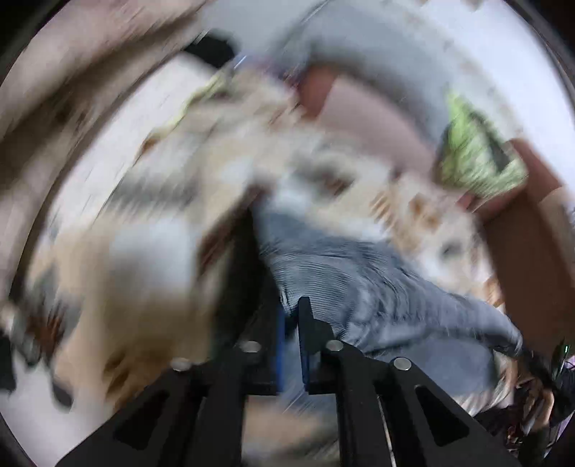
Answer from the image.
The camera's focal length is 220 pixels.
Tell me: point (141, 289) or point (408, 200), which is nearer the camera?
Point (141, 289) is the nearer one.
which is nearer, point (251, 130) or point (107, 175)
Pretty sure it's point (107, 175).
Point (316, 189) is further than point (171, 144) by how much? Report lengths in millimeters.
75 mm, approximately.
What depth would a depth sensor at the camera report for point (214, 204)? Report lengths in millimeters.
Point (214, 204) sits about 222 mm away.
